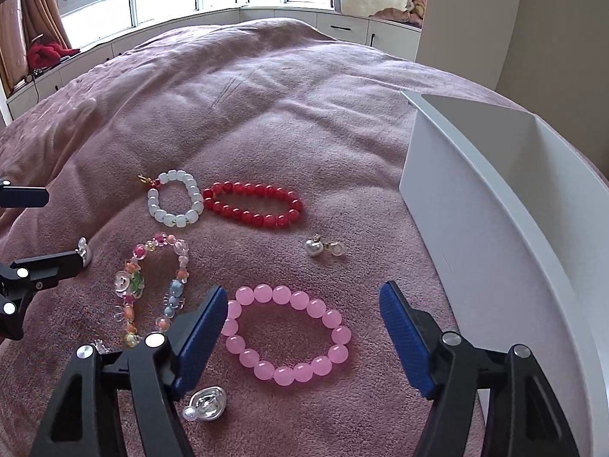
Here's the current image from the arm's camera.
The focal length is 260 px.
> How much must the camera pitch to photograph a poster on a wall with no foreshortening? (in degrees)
53 deg
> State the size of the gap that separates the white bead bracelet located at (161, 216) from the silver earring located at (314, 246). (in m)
0.087 meters
